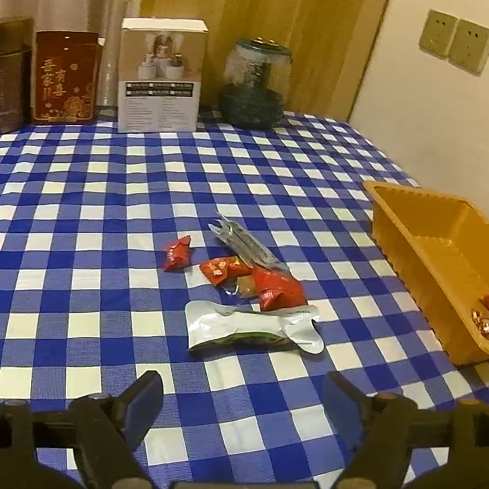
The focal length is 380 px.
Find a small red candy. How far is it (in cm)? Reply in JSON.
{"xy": [177, 253], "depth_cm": 37.4}
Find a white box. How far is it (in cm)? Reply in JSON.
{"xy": [161, 83], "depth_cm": 54.4}
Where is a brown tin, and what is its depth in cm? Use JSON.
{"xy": [0, 76], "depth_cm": 45.7}
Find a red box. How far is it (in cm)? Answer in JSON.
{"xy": [65, 78], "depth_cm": 51.6}
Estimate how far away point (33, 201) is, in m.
0.408
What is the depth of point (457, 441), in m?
0.069
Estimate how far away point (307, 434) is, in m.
0.270
